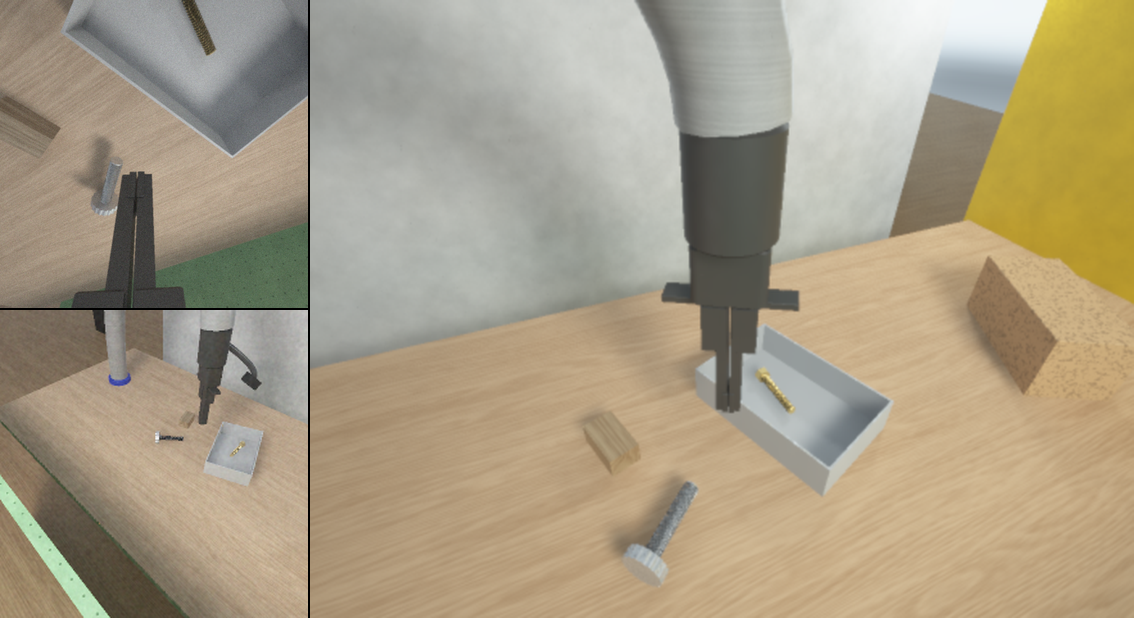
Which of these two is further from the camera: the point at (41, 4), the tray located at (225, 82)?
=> tray located at (225, 82)
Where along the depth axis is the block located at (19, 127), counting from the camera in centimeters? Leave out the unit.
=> 18.5
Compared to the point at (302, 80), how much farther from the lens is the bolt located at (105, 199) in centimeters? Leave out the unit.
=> 8.3
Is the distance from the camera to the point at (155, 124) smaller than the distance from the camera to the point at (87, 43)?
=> no
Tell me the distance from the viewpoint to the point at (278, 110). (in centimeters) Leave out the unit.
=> 17.7
